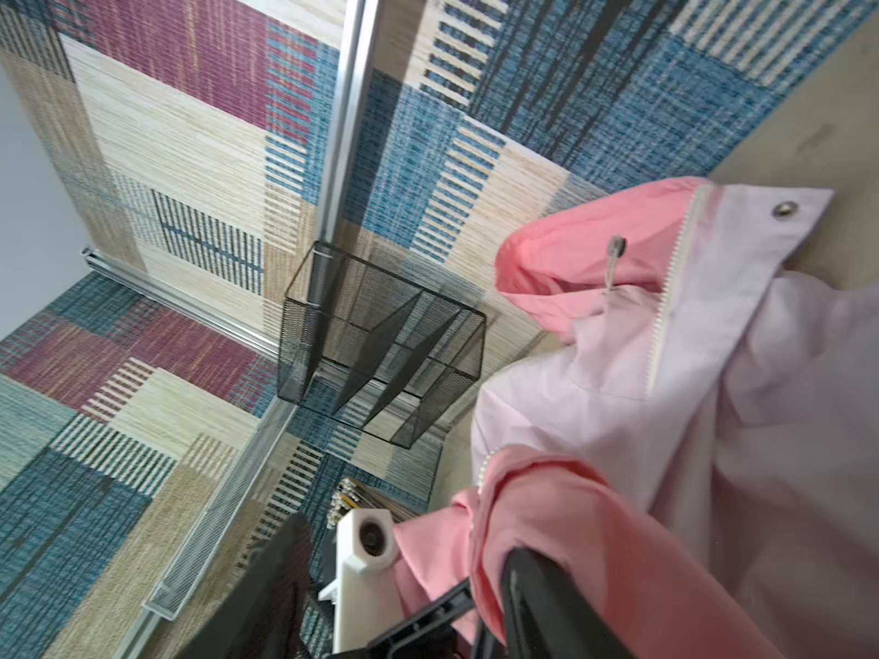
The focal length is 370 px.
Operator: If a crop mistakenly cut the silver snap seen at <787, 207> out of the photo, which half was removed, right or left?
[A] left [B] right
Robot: [B]
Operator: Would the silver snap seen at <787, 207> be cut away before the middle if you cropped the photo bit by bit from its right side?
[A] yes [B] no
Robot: [A]
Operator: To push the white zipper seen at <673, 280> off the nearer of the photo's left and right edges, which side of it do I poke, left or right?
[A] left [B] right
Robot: [A]
